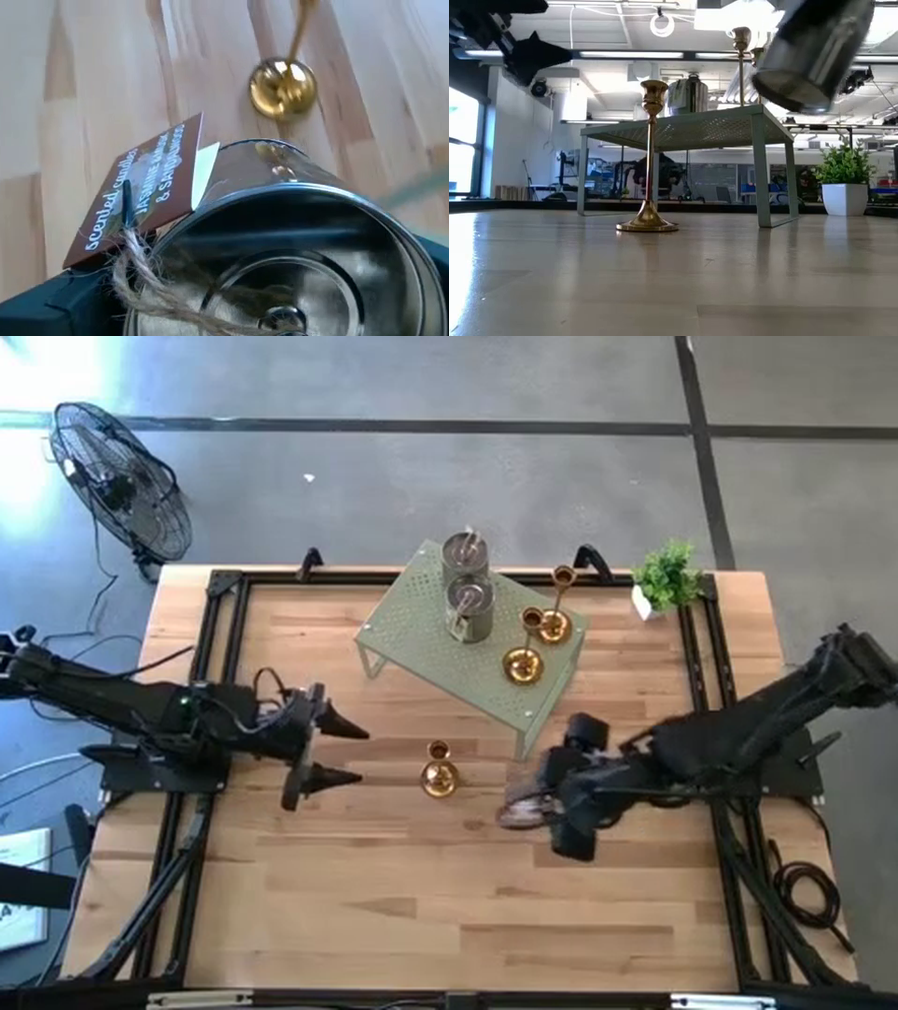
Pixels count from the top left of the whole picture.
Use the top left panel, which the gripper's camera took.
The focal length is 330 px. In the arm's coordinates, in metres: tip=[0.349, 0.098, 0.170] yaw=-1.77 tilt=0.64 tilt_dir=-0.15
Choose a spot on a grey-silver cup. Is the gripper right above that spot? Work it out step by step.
Grey-silver cup: pixel (279, 233)
Where the gripper would land: (276, 239)
Offset right in the picture ≈ -0.002 m
Offset up in the picture ≈ -0.002 m
Picture right, in the arm's axes = (cos(yaw), sin(yaw)) = (cos(-1.77), sin(-1.77)) = (-0.198, -0.980)
Picture up, in the arm's axes = (-sin(yaw), cos(yaw)) = (0.980, -0.198)
Move = offset right × picture right + offset up × picture up = -0.002 × (-0.198, -0.980) + (-0.002) × (0.980, -0.198) = (-0.002, 0.002) m
Goal = tip + move = (0.349, 0.098) + (-0.002, 0.002) = (0.347, 0.100) m
Length of the move = √((-0.002)² + 0.002²) = 0.003 m
Lined up (within 0.02 m)? 0.003 < 0.02, so yes
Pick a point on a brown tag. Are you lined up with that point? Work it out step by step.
Brown tag: pixel (142, 188)
Where the gripper would land: (276, 239)
Offset right in the picture ≈ -0.035 m
Offset up in the picture ≈ 0.009 m
Picture right, in the arm's axes = (cos(yaw), sin(yaw)) = (cos(-1.77), sin(-1.77)) = (-0.198, -0.980)
Picture up, in the arm's axes = (-sin(yaw), cos(yaw)) = (0.980, -0.198)
Move = offset right × picture right + offset up × picture up = -0.035 × (-0.198, -0.980) + 0.009 × (0.980, -0.198) = (0.016, 0.033) m
Goal = tip + move = (0.349, 0.098) + (0.016, 0.033) = (0.365, 0.131) m
Length of the move = √(0.016² + 0.033²) = 0.037 m
Lined up (within 0.02 m)? 0.037 ≥ 0.02, so no
